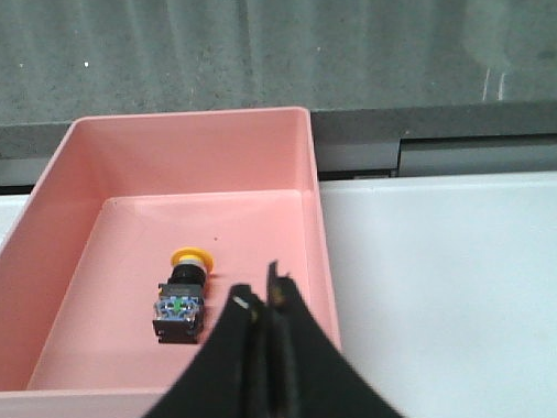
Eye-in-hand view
Operator: What's the straight distance from the button @ (x=183, y=297) over to the spot at pixel (x=348, y=339) in centimeters? Leave out the unit.
Robot: 13.6
Operator: How far back from the lens is the button @ (x=183, y=297) in centimeters? Leave out the unit.
Robot: 43.9
Operator: Any idea how far the spot at pixel (x=127, y=238) is from the spot at pixel (x=292, y=204) in centimeters? Leave out the unit.
Robot: 17.3
Operator: What's the camera depth reading for the spot at pixel (x=292, y=204) in centimeters? Leave out the unit.
Robot: 57.4
Operator: distance camera the spot at pixel (x=348, y=339)
In centimeters, please. Leave out the unit.
Robot: 44.4
Operator: need distance the spot at pixel (x=95, y=84) to the spot at pixel (x=295, y=134)
In centimeters, please. Leave out the unit.
Robot: 25.4
Operator: Does the spot at pixel (x=444, y=69) fall at a range of less than 27 cm from the camera? Write 1 for yes and 0 for no.
Robot: 0
